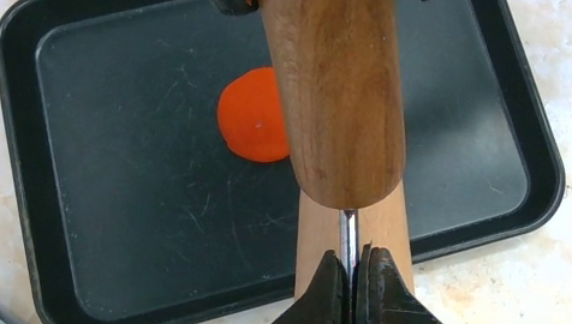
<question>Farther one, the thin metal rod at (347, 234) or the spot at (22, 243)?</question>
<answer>The spot at (22, 243).</answer>
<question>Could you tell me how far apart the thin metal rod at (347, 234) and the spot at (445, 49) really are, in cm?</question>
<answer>27.8 cm.</answer>
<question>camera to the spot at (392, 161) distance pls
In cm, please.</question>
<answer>12.2 cm.</answer>
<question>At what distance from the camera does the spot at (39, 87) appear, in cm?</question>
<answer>39.2 cm.</answer>
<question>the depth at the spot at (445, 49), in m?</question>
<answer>0.370 m.</answer>
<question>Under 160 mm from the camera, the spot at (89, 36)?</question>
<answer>No.</answer>
